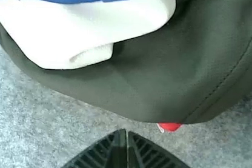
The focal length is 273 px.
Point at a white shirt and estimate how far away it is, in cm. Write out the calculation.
Location: (76, 30)
Endpoints: (10, 36), (167, 21)
Span in pixels = √((167 - 10)² + (36 - 21)²) = 158 px
Actual span ≈ 8.4 cm
Depth = focal length · actual span / span in pixels = 273 · 8.4 / 158 = 14.5 cm
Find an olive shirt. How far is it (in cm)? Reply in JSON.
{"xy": [215, 60], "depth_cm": 13.5}
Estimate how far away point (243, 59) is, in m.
0.135
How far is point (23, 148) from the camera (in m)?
0.222
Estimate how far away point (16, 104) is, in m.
0.220
